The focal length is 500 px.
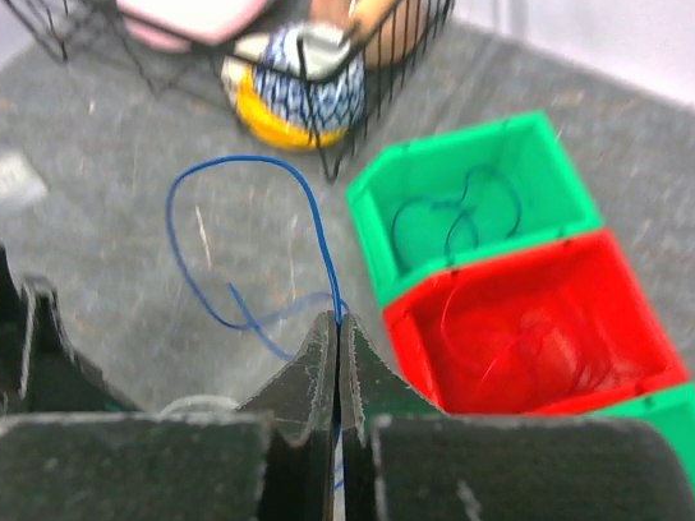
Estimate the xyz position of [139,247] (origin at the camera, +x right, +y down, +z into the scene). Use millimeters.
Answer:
(-203, -13, 485)

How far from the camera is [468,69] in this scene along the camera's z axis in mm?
560

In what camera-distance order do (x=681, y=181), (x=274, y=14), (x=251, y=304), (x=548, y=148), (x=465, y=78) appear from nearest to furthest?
(x=548, y=148), (x=251, y=304), (x=681, y=181), (x=465, y=78), (x=274, y=14)

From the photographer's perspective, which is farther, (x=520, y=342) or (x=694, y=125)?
(x=694, y=125)

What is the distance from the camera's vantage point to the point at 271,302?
1.485 feet

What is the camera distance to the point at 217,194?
1.661ft

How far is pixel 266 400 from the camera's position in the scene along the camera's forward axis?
8.5 cm

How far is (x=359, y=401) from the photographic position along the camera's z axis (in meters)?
0.08

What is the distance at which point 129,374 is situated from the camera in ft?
1.41

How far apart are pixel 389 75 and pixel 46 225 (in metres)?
0.40

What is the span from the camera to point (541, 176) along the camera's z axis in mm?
440

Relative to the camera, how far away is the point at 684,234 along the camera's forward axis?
18.04 inches

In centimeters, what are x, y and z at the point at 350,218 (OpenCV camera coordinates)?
(0.3, -4.0, 48.5)

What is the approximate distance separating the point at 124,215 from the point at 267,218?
147mm

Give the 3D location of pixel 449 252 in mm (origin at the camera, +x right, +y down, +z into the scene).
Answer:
(93, -8, 459)

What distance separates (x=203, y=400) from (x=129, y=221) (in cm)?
20.2

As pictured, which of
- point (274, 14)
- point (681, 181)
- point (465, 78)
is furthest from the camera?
point (274, 14)

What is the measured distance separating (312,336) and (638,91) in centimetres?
55.8

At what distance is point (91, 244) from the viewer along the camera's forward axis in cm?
49.0

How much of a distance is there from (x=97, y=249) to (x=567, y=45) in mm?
550

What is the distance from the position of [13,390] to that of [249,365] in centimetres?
20.8

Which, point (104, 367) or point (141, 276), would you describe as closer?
point (104, 367)
